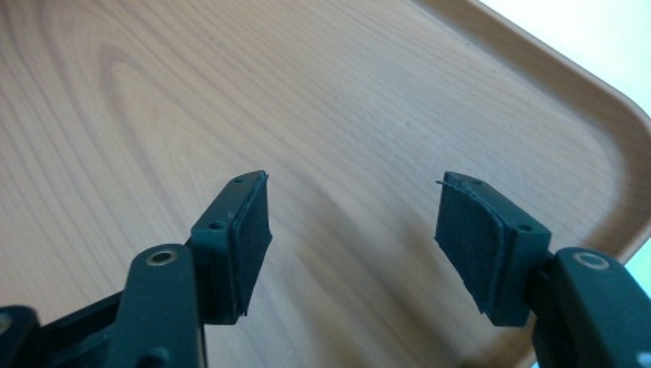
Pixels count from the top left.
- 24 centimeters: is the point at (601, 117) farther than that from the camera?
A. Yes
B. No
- B
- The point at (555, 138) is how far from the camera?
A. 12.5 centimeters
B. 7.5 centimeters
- A
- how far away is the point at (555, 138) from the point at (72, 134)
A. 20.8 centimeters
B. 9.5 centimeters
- A
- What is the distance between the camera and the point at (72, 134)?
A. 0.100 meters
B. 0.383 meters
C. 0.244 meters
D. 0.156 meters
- D
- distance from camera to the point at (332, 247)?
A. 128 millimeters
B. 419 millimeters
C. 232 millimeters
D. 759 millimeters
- A
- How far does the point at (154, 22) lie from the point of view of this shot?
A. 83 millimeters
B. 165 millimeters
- B
